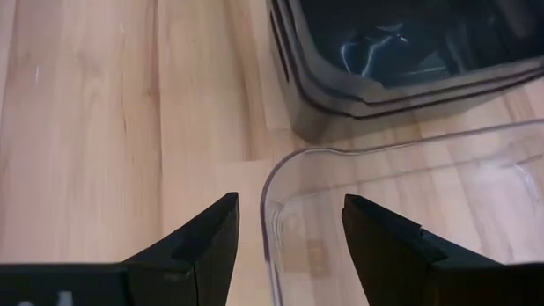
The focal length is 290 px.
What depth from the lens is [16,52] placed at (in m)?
0.265

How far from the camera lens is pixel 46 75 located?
0.260m

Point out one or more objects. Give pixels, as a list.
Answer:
- clear basket (410,205)

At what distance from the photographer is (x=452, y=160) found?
0.829 feet

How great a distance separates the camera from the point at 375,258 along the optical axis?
8.2 cm

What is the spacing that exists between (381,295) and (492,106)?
10.66 inches

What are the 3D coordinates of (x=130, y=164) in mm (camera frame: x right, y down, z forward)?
(-121, 10, 241)

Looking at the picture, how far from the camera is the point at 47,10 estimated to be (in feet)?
0.913

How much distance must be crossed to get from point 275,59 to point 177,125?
0.109 metres

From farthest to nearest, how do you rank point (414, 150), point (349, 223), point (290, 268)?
point (414, 150) → point (290, 268) → point (349, 223)

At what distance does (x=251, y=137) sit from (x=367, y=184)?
0.108 metres

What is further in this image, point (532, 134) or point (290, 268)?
point (532, 134)

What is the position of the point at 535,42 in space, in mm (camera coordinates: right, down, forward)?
(187, -78, 203)

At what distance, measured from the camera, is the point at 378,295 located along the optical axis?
0.266ft

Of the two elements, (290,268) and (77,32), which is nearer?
(290,268)

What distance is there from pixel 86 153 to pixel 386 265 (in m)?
0.254

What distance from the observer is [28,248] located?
0.220 meters

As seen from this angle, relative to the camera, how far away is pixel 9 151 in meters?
0.239
